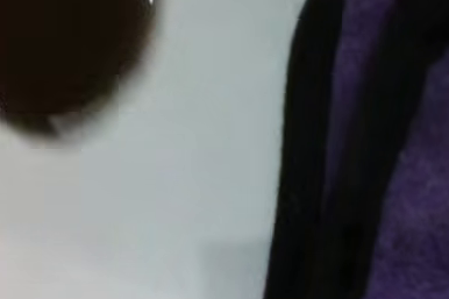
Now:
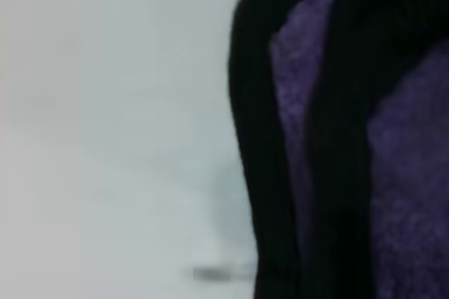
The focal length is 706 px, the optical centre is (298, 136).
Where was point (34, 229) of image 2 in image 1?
out of view
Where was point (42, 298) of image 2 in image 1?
out of view
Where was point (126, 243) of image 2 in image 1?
out of view
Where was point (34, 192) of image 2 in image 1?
out of view
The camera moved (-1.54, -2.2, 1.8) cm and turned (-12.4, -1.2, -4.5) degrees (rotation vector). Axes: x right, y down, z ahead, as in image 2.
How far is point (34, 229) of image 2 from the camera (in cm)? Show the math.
Same point in image 1: out of view, so can't triangulate
Depth by eye ≈ 13.9 cm
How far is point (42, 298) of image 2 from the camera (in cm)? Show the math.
Same point in image 1: out of view, so can't triangulate
Depth by eye ≈ 14.8 cm
